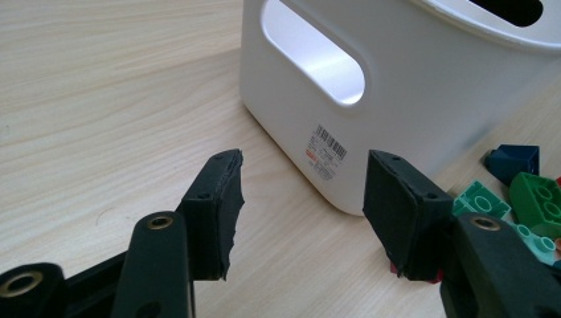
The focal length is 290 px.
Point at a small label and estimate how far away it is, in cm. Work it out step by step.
Position in the image: (326, 153)
Edges: (310, 140), (337, 167)
Span in pixels = sqrt((337 - 310)^2 + (167 - 140)^2) = 38 px
True span: about 2.5 cm
Distance = focal length * true span / span in pixels = 290 * 2.5 / 38 = 19.1 cm
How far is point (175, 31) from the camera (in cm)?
31.7
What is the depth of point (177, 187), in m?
0.201
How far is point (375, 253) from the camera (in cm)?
19.8
